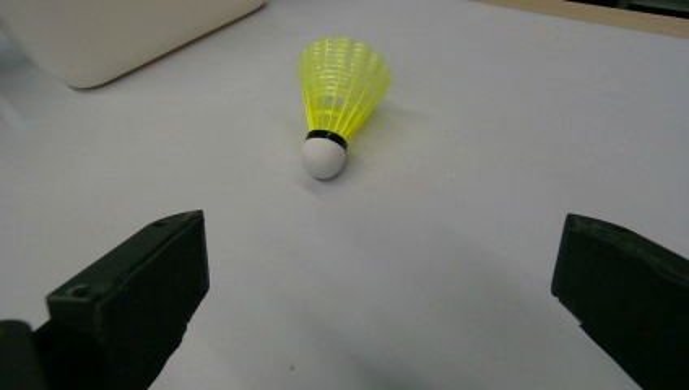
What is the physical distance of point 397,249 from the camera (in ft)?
0.590

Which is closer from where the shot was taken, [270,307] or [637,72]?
[270,307]

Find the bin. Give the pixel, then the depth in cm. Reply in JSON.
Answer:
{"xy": [122, 31], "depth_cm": 31.3}

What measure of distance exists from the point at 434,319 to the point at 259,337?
0.079 meters

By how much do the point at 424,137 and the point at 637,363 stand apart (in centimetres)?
18.2

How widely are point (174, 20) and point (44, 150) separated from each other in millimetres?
166

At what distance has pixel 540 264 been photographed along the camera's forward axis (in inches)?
6.49

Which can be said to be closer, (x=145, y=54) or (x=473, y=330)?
(x=473, y=330)

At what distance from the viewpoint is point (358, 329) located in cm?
15.6

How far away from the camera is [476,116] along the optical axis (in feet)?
0.798

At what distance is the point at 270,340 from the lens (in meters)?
0.157

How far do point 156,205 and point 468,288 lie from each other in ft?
0.619

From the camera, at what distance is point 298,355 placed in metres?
0.152

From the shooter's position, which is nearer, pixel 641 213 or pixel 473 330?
pixel 473 330

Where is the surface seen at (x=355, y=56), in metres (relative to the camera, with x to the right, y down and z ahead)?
(0.007, -0.085, 0.216)

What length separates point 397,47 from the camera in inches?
12.66

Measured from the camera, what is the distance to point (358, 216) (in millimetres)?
197

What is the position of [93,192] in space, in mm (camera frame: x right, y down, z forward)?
(-169, -1, 236)
